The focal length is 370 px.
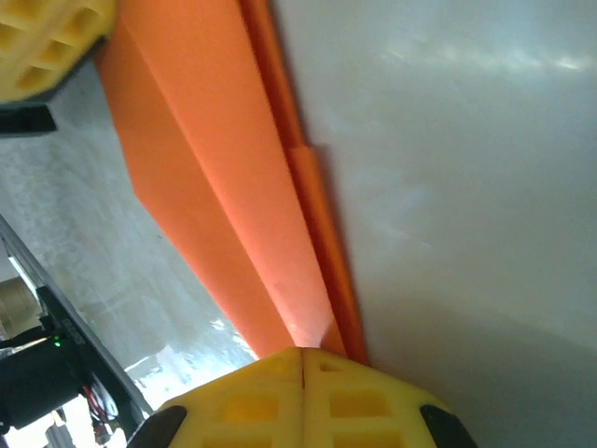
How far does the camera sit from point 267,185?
0.09 meters

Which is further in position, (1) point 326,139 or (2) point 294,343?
(2) point 294,343

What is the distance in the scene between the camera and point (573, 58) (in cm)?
4.4

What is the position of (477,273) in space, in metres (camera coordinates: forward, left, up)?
(0.061, -0.030, -0.008)

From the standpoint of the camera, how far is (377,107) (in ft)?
0.21

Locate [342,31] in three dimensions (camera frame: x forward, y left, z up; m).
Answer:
(0.064, -0.008, 0.034)

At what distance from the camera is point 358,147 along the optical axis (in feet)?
0.23

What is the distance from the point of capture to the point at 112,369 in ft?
0.95

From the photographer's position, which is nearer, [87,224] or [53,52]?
[53,52]

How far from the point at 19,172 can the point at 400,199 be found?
1.131ft

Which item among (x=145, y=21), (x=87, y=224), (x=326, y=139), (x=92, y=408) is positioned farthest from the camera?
(x=92, y=408)

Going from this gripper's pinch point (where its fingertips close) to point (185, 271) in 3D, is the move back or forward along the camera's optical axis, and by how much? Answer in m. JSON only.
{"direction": "forward", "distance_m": 0.045}

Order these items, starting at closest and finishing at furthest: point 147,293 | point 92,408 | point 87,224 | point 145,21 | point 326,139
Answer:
1. point 326,139
2. point 145,21
3. point 147,293
4. point 87,224
5. point 92,408

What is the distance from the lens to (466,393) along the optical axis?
0.228 feet

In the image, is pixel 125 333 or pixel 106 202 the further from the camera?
pixel 125 333

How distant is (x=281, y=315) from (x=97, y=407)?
317 mm

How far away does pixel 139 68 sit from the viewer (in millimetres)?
109

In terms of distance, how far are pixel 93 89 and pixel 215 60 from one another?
8.9 centimetres

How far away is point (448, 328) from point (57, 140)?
219mm

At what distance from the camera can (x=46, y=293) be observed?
381 mm

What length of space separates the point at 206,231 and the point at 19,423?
310 mm

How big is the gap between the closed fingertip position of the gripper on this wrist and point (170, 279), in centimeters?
7.9

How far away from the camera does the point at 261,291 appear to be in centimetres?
10.2

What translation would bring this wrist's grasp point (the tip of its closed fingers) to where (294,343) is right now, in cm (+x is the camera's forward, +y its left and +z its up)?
(0.6, 0.2, 0.4)

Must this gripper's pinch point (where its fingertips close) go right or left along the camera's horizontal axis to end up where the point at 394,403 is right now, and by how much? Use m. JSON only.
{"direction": "right", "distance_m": 0.016}

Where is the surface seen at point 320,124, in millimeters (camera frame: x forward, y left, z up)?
(73, -4, 21)
